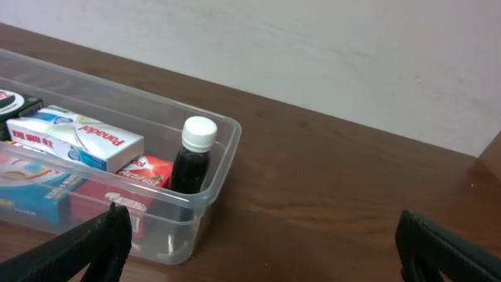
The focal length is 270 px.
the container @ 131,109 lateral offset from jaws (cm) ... left: 15
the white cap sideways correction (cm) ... left: 6
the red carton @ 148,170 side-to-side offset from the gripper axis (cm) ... left: 12
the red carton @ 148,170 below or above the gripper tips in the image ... above
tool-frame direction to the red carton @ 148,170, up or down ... down
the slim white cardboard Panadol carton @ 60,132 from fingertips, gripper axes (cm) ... left: 20, down: 4 and forward: 16
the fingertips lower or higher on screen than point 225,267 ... higher
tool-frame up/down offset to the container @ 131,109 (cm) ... down: 3
